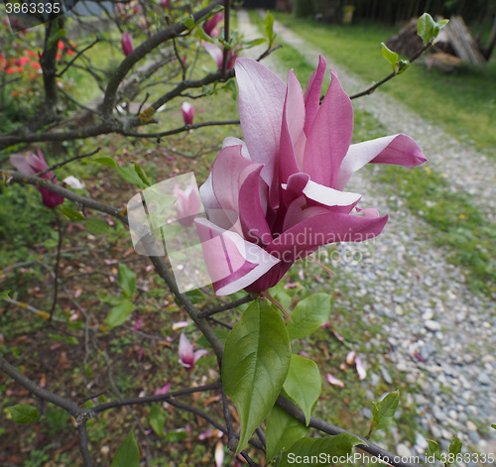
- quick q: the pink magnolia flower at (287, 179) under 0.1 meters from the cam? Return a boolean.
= false
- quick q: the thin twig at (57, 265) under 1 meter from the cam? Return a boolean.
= true
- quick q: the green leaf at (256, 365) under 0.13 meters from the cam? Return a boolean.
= false
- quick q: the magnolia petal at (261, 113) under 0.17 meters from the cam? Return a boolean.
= false
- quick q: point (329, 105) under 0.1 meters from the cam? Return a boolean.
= false
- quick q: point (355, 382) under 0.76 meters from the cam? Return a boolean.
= false
